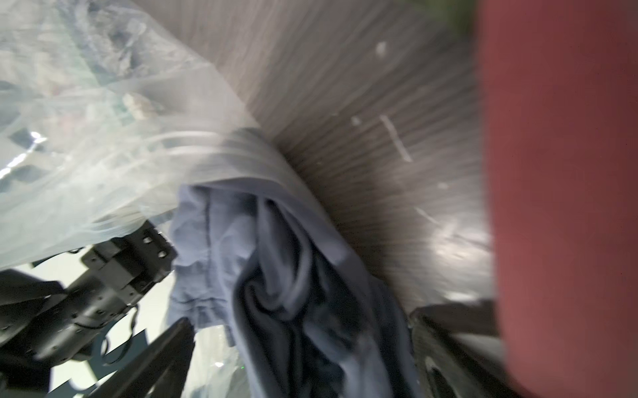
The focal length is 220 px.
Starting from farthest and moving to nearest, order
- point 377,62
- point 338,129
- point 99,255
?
point 99,255
point 338,129
point 377,62

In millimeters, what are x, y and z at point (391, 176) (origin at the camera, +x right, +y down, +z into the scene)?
(28, -8, 79)

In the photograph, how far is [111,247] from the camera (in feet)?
0.696

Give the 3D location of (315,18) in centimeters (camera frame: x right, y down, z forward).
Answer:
(0.1, -5.6, 7.4)

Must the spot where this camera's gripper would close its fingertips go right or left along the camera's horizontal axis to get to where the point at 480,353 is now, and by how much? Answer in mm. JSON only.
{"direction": "right", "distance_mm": 59}

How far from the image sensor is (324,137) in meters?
0.093

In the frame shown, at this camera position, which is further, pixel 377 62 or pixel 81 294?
pixel 81 294

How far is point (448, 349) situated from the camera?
77 millimetres

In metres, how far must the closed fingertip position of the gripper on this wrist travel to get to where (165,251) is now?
0.219

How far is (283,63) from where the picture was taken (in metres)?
0.092

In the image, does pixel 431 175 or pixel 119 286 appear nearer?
pixel 431 175

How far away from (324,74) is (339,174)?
3.7cm

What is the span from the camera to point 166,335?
3.29 inches

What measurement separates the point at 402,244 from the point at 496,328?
36mm

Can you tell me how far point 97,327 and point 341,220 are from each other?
28.3 centimetres

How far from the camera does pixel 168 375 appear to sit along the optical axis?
8.1 centimetres

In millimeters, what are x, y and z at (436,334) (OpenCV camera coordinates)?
(47, 47, 84)

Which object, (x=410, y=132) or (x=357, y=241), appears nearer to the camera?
(x=410, y=132)

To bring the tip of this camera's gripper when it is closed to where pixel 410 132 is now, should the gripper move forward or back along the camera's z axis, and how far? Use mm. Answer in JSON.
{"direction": "back", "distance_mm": 27}

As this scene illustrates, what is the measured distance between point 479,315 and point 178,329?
11.0cm

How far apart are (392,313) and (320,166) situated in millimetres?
70

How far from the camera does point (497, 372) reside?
0.076m

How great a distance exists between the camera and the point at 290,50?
0.285ft

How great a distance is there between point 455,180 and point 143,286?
285mm

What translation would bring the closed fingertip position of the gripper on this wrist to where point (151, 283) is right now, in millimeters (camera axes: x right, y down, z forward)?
(-172, 33, 142)

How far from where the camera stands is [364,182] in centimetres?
8.8

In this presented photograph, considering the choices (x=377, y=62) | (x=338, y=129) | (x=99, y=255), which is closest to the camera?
(x=377, y=62)
